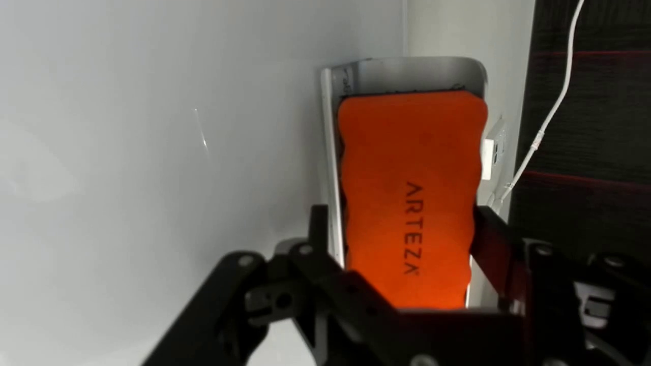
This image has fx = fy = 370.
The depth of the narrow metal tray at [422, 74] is 0.16 metres.
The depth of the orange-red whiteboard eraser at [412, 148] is 0.14 metres.
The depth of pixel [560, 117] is 0.97 metres.
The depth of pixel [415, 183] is 0.15 metres.
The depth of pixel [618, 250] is 1.03 metres.
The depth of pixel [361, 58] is 0.20 metres.
